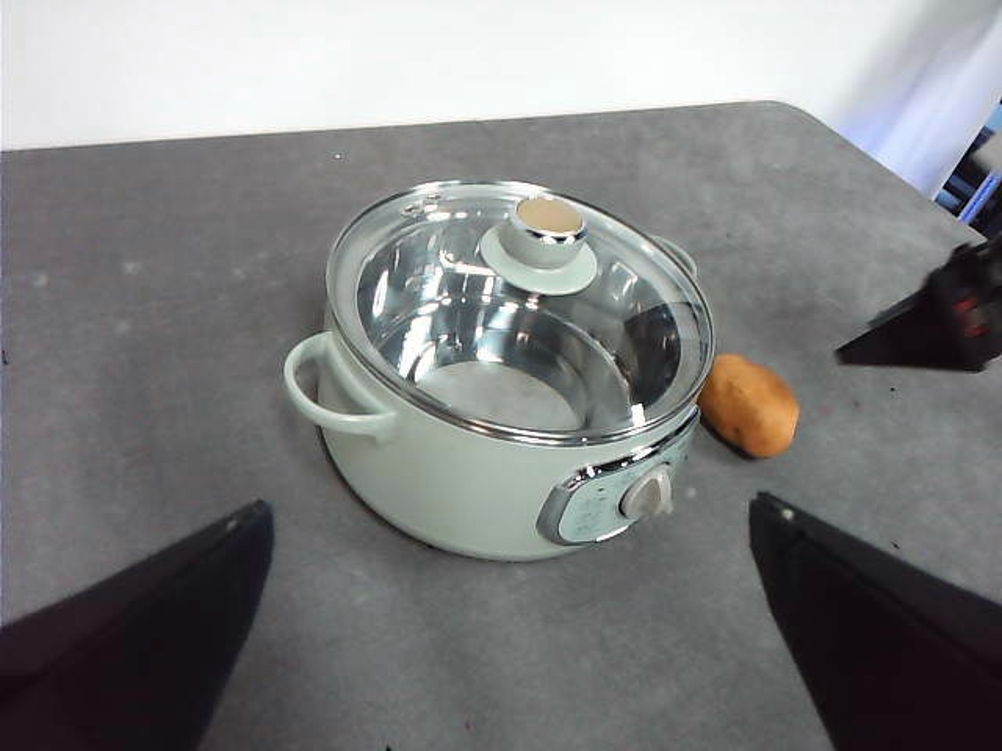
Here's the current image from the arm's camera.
**Question:** Write the position of the potato relative to the camera as x, y, z, in cm, using the axes x right, y down, z forward.
**Answer:** 18.1, 2.2, 54.4

**Question:** Report the vector from the camera to the lid as three numbers in cm, with axes x right, y down, z forward.
**Answer:** 0.4, -4.9, 54.2

